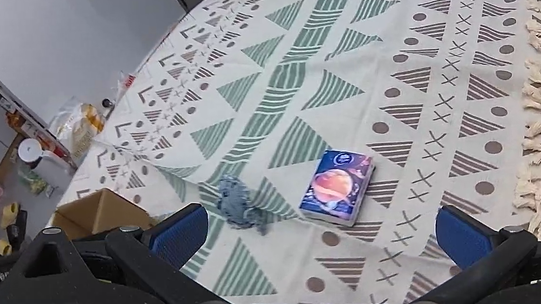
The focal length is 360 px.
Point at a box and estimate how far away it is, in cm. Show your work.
Position in the image: (333, 197)
Edges: (312, 177), (363, 194)
Apparent span = √((363 - 312)² + (194 - 177)²) = 54 px
Actual span ≈ 5.1 cm
Depth = focal length · actual span / apparent span = 360 · 5.1 / 54 = 34.0 cm
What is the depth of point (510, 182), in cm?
28.5
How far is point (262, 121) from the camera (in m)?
0.46
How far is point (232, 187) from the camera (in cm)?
34.3
